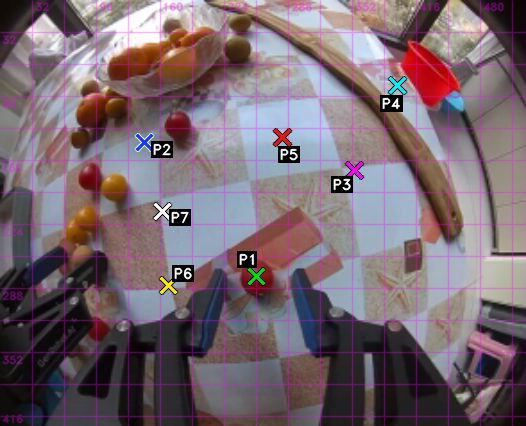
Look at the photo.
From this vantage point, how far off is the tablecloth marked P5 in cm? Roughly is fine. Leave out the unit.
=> 14
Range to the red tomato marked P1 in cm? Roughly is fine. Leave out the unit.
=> 11
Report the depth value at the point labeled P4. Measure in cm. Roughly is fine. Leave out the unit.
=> 13
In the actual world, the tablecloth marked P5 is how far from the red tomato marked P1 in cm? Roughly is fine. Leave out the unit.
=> 10
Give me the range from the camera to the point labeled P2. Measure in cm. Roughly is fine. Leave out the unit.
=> 14
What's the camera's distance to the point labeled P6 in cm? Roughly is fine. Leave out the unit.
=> 13
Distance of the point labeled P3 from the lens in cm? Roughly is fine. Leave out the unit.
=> 13
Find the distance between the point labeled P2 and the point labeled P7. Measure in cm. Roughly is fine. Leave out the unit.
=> 7
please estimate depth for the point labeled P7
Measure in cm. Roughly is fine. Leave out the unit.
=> 13
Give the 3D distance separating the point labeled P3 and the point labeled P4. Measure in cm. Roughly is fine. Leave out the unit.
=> 13
